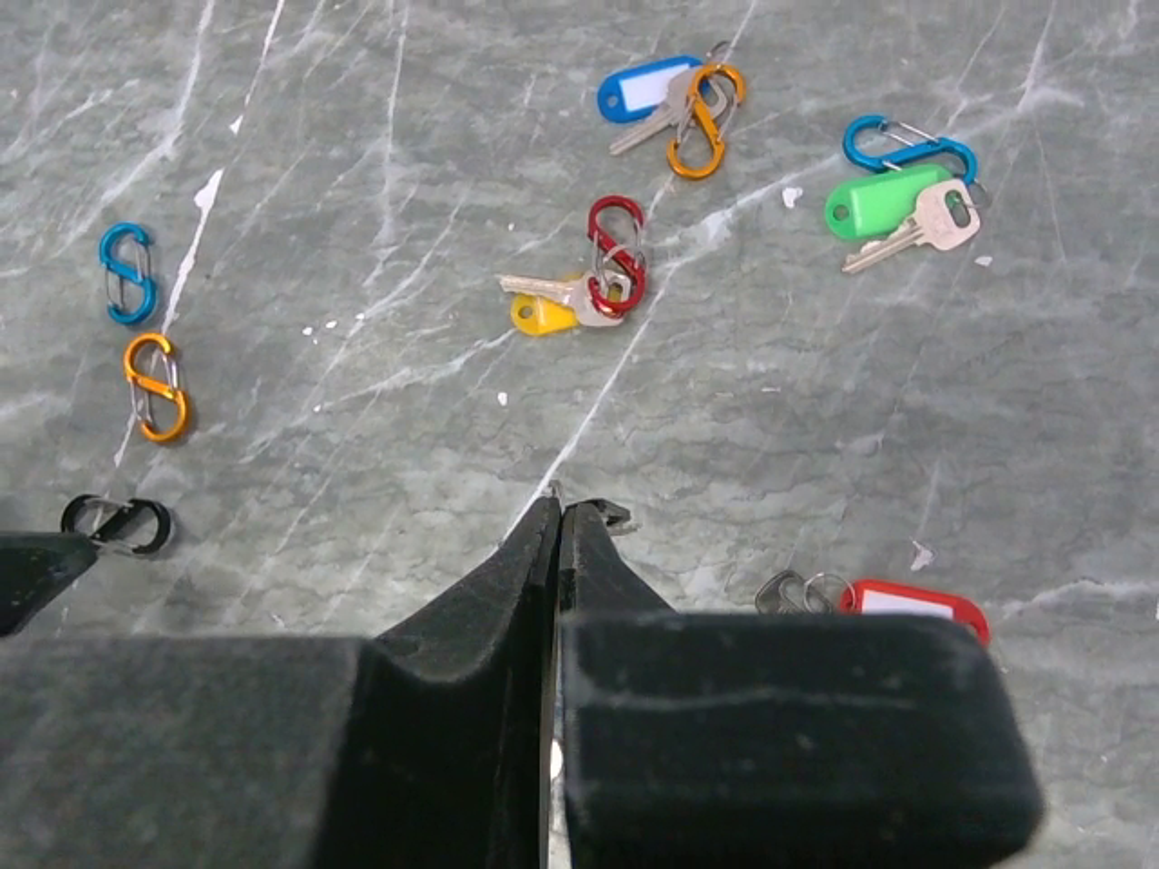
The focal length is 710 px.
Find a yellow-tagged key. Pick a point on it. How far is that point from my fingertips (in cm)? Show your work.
Where the fingertips would meet: pixel (578, 510), depth ≈ 14.9 cm
Yellow-tagged key: pixel (540, 312), depth ≈ 28.7 cm
Forward = object depth - fingertip depth = 28.7 - 14.9 = 13.8 cm
Right of the fingertips ≈ -1.8 cm
Down from the fingertips ≈ -6.4 cm
Straight-line distance = √(forward² + right² + down²) = √(13.8² + (-1.8)² + (-6.4)²) = 15.3 cm
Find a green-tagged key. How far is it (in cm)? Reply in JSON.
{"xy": [888, 196], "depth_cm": 27.1}
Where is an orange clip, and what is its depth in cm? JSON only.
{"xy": [703, 124], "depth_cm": 29.1}
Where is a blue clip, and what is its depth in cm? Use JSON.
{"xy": [897, 142], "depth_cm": 28.3}
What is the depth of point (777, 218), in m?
0.284
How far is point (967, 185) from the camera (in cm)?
27.2
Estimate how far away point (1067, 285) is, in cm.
26.1
